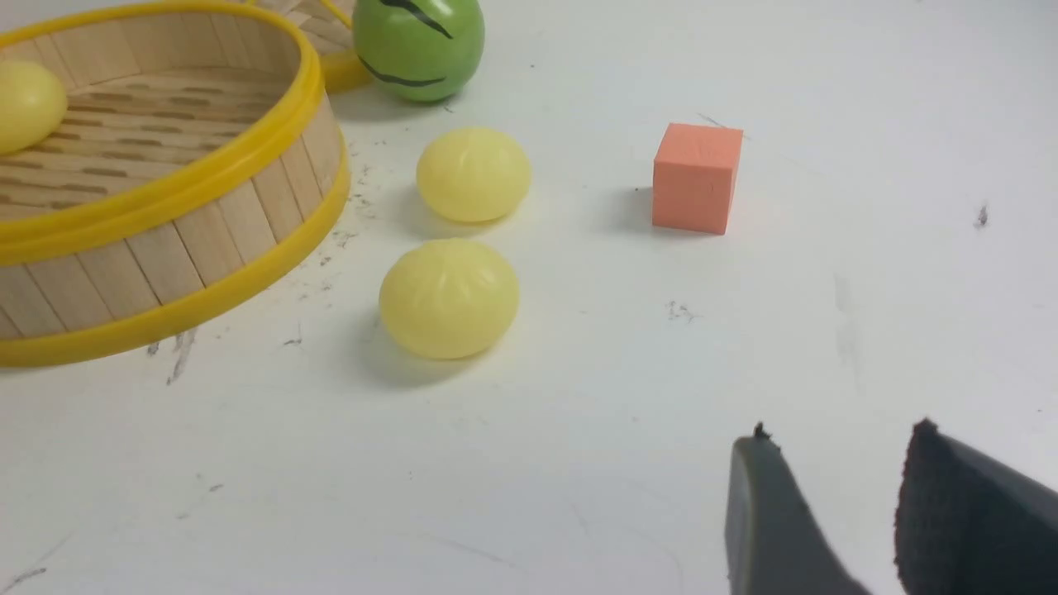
To get to the orange cube at column 695, row 177, must the green striped ball move right or left in the picture?
right
To end up at the green striped ball, should the steamer basket at column 207, row 240 be nudged left or right?
right
Considering only width, is the orange cube at column 695, row 177 too wide to pass between fingers opened to 0.09m?
No.
With the steamer basket at column 207, row 240 as the fixed target, is the green striped ball moved down or up in the image?
down
Which direction on screen, down or up, brings the green striped ball to the orange cube at column 695, row 177?
down
